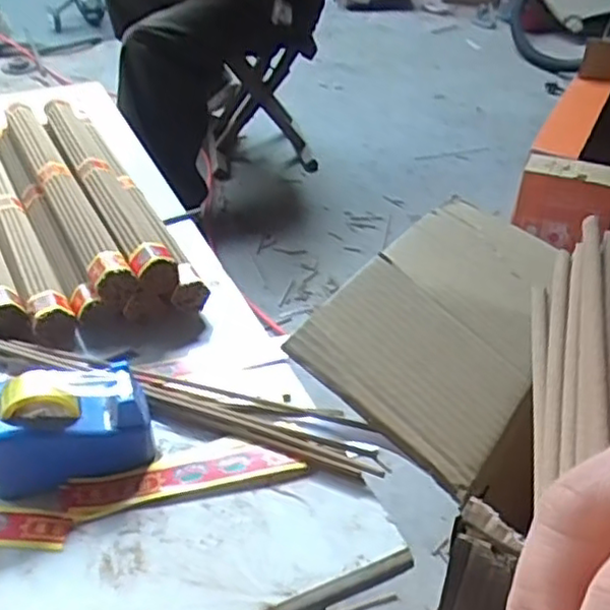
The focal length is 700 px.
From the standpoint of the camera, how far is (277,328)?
1195 millimetres

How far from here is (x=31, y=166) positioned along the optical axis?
0.67m

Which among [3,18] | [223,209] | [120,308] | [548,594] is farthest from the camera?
[3,18]

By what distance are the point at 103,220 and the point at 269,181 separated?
1037 mm

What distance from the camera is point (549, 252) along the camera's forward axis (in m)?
0.62

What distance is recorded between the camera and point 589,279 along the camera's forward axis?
7.76 inches

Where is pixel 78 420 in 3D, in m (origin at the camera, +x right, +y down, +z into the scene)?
(-0.136, 0.069, 0.415)

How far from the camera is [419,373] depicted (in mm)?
478

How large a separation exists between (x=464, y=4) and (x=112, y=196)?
2.28 meters

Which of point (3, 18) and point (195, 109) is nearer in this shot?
point (195, 109)

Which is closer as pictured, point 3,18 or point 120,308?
point 120,308

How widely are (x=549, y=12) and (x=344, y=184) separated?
1.18 meters

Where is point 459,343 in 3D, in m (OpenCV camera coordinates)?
(0.112, 0.028, 0.508)

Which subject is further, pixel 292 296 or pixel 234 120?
pixel 234 120

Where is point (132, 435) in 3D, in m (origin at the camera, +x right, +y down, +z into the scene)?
(-0.107, 0.081, 0.427)

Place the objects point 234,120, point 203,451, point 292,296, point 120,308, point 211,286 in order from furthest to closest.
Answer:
point 234,120, point 292,296, point 211,286, point 120,308, point 203,451

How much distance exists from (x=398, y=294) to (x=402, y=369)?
0.224ft

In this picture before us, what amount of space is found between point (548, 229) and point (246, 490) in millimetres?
1037

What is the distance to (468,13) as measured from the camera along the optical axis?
97.39 inches

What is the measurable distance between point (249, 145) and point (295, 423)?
136.7 centimetres

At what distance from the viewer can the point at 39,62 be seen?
83.32 inches

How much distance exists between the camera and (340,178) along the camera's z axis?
63.63 inches

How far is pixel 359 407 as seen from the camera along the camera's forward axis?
1.478 ft
